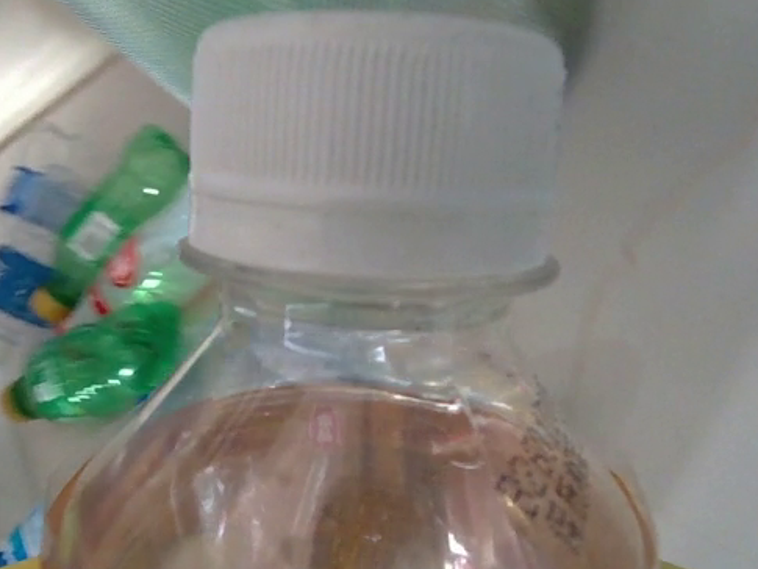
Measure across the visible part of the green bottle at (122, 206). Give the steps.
Actual size ~ 15.9 cm
Endpoints: (38, 313), (174, 143)
Apparent size = sqrt((174 - 38)**2 + (313 - 143)**2) = 218 px
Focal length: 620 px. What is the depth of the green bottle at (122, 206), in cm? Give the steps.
Depth = focal length * actual size / apparent size = 620 * 15.9 / 218 = 45.2 cm
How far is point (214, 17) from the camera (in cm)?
22.4
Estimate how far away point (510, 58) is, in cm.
7.3
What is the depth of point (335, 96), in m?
0.072
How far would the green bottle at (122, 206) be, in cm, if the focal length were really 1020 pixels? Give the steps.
Depth = focal length * actual size / apparent size = 1020 * 15.9 / 218 = 74.4 cm
